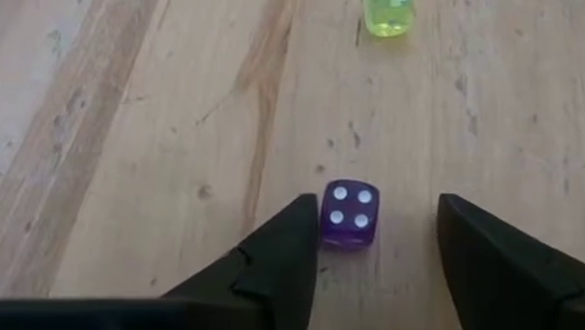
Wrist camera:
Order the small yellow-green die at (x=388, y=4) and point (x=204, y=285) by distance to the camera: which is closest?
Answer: point (x=204, y=285)
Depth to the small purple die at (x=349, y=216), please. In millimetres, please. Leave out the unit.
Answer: 103
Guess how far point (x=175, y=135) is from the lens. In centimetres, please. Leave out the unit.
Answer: 12.4
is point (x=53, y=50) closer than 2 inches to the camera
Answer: nope
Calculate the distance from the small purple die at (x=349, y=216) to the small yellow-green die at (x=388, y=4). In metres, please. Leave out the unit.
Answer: 0.066
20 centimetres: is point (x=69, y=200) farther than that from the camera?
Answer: nope
